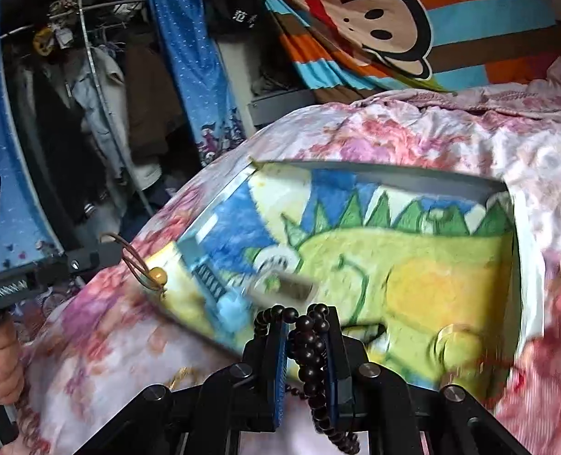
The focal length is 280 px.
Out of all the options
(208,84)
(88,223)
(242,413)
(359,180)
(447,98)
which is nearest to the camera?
(242,413)

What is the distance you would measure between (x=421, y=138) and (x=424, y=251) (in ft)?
1.602

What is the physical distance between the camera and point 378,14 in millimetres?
1070

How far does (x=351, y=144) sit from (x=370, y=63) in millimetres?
1021

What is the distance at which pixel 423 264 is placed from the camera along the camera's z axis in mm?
236

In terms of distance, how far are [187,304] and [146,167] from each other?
91.1 centimetres

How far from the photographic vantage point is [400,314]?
0.685 ft

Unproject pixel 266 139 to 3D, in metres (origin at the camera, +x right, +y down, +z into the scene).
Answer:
(-0.033, -0.190, 0.589)

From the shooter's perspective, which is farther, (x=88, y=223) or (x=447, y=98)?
(x=447, y=98)

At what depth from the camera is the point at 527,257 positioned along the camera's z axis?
0.166 meters

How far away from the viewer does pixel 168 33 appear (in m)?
0.904

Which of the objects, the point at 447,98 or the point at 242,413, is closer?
the point at 242,413

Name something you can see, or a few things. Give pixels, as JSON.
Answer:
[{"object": "dark bead string", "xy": [309, 352]}]

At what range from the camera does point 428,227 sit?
26.4 cm

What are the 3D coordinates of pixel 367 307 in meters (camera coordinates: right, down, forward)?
(0.073, 0.068, 0.225)

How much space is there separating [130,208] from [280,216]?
117.8 cm

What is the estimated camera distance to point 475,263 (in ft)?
0.679

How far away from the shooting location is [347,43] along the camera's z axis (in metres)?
1.154
